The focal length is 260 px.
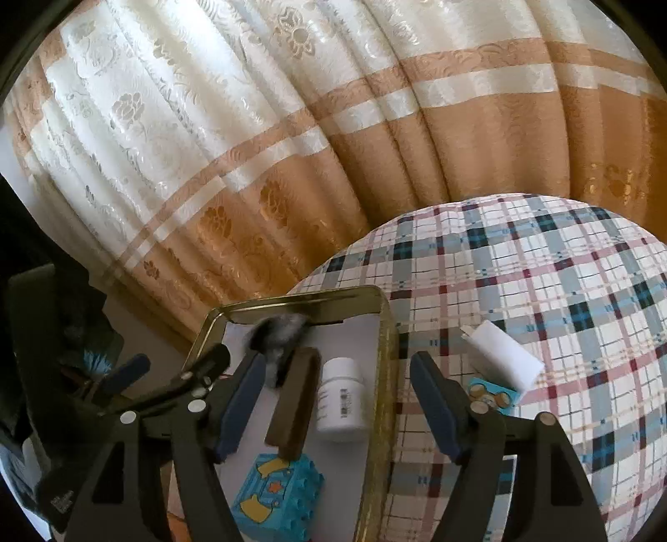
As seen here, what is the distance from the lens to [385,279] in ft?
0.831

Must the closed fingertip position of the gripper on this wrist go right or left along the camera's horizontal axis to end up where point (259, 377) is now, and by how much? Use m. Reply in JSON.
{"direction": "left", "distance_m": 0.034}

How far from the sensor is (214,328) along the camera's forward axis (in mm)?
260

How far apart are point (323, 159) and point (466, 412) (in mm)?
336

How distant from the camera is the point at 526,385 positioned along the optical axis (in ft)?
0.343

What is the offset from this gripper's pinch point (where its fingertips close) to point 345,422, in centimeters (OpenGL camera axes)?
(0.4, -4.3, -0.7)

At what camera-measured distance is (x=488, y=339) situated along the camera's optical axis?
134 mm

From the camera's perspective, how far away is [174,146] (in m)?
0.378

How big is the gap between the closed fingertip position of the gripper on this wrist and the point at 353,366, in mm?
48

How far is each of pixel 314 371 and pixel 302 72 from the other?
1.125 feet

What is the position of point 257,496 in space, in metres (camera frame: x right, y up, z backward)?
(-0.047, -0.124, -0.109)

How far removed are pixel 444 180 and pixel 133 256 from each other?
869 millimetres

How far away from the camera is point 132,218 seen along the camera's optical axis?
1.826 ft

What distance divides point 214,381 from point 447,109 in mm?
334

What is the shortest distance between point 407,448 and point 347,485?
0.160ft

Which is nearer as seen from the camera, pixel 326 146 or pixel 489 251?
pixel 489 251

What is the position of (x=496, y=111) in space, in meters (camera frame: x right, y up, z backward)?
(0.187, 0.206, -0.203)

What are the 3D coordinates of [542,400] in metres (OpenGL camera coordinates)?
(0.138, -0.076, -0.117)

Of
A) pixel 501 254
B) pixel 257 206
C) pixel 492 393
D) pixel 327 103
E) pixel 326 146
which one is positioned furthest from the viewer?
pixel 257 206

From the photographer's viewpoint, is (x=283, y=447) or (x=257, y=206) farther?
(x=257, y=206)

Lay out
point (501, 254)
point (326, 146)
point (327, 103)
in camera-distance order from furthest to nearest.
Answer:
point (326, 146)
point (327, 103)
point (501, 254)

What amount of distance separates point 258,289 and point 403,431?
1.688ft

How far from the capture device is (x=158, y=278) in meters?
0.694

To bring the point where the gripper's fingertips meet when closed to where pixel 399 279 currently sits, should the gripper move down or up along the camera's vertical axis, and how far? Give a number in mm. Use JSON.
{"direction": "up", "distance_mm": 44}

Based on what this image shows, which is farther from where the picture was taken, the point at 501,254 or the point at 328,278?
the point at 328,278

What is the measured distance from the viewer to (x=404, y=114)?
247mm

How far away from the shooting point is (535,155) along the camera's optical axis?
0.686ft
